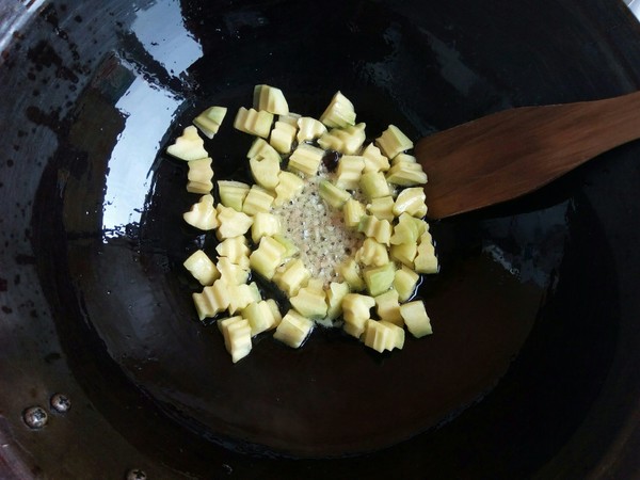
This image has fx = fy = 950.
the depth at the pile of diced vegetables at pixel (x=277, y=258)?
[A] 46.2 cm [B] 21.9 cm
A
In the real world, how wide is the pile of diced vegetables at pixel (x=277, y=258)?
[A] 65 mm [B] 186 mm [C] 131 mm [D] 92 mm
C
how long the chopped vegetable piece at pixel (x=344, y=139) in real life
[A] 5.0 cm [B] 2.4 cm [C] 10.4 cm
B
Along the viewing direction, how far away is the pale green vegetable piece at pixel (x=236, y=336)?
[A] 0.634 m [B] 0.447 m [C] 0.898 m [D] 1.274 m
B
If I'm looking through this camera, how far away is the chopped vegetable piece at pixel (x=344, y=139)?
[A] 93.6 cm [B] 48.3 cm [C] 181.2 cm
B
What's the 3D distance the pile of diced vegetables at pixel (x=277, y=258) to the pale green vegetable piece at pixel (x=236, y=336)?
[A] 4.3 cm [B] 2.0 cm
A
